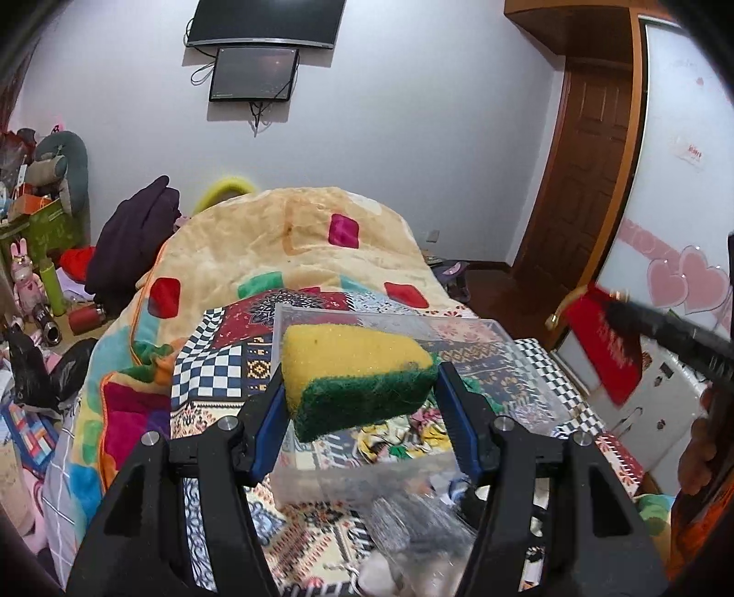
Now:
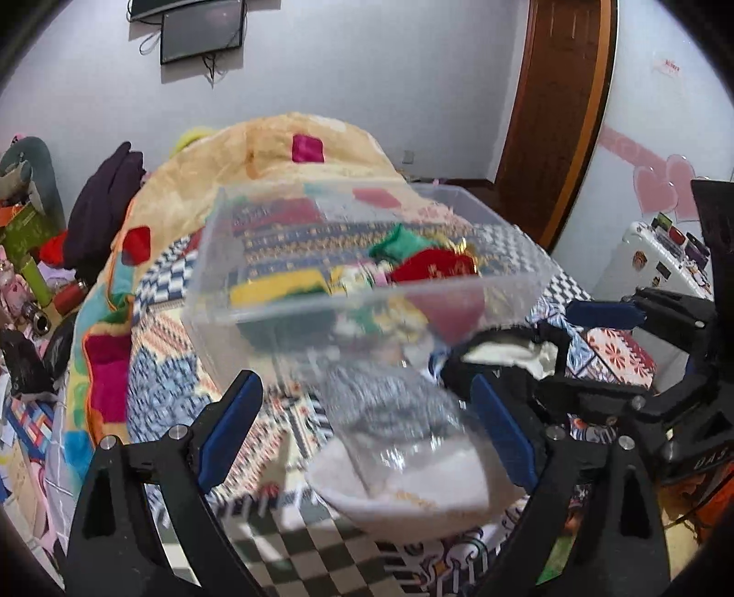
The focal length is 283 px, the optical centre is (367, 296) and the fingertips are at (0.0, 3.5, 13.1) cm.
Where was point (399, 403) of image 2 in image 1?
[435, 538]
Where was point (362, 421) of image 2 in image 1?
[407, 549]
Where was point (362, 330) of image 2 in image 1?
[396, 460]
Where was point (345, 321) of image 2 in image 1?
[382, 455]
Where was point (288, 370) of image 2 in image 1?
[332, 489]
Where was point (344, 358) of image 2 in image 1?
[383, 487]
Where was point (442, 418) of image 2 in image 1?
[463, 548]
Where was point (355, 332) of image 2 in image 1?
[390, 461]
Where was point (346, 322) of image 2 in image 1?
[384, 456]
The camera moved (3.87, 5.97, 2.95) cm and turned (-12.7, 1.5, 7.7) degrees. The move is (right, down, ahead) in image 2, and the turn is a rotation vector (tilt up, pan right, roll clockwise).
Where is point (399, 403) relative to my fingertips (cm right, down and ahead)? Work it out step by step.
Same point in image 1: (435, 538)
Lens distortion: too large to triangulate
Estimated depth: about 11.6 cm
Right of the camera: about 1.4 cm
Down from the camera: about 4.6 cm
Offset = (right, down, depth) - fingertips = (1.4, 4.6, 11.6) - (0.0, 3.5, 13.1) = (1.4, 1.1, -1.5) cm
Is that point where the fingertips would close? yes
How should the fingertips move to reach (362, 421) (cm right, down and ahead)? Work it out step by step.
Same point in image 1: (407, 549)
Lens distortion: too large to triangulate
Estimated depth: about 11.3 cm
Right of the camera: about -0.2 cm
Down from the camera: about 5.4 cm
Offset = (right, down, depth) - fingertips = (-0.2, 5.4, 11.3) - (0.0, 3.5, 13.1) = (-0.2, 1.9, -1.8) cm
Is that point where the fingertips would close? maybe
